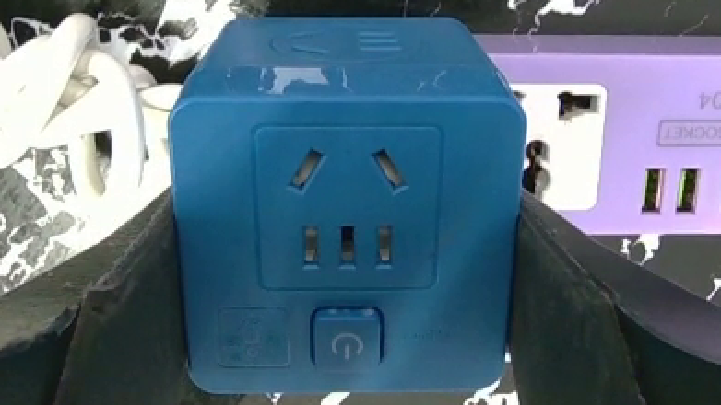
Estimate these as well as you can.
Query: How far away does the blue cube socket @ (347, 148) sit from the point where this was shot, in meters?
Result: 0.116 meters
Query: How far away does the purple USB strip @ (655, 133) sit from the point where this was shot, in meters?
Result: 0.183 meters
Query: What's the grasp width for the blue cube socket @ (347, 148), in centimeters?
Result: 5.7 centimeters
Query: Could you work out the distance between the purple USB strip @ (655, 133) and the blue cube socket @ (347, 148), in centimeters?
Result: 10.2 centimeters
